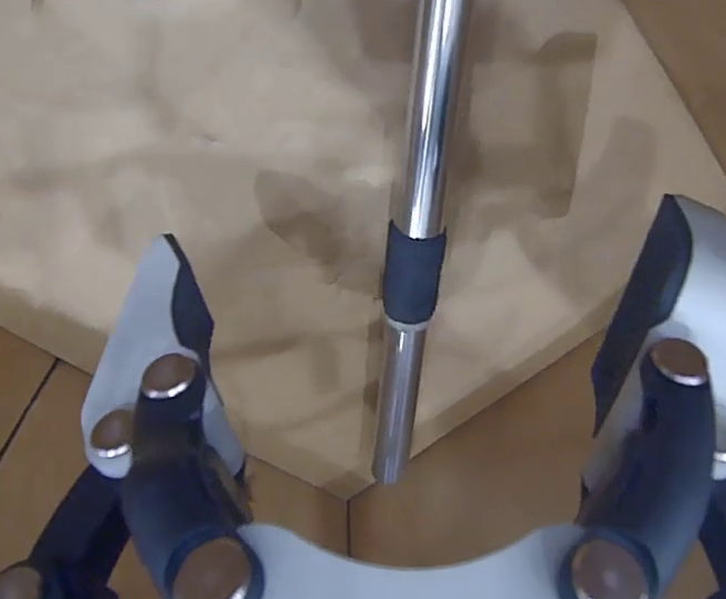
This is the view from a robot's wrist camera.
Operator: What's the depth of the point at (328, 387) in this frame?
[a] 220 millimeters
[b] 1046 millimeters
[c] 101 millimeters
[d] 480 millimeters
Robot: a
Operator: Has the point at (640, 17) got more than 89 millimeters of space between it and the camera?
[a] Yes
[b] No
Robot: a
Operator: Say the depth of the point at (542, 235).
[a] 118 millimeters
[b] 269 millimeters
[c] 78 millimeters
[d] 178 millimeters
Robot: d
